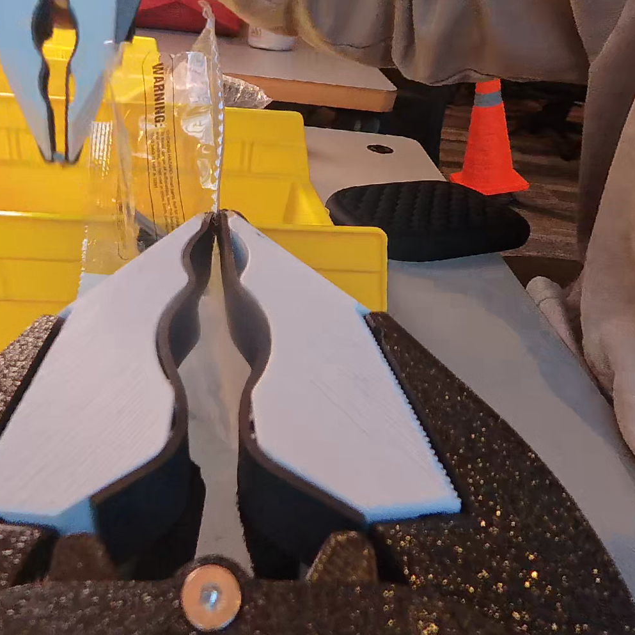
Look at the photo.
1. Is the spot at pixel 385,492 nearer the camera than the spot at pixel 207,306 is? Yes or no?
yes
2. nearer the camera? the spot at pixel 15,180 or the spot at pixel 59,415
the spot at pixel 59,415
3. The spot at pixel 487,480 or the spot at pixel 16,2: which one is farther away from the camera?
the spot at pixel 16,2
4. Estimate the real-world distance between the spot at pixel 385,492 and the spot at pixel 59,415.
4.7 cm
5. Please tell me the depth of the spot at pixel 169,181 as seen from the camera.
13.6 cm
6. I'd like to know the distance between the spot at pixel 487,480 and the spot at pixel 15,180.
42.4 cm
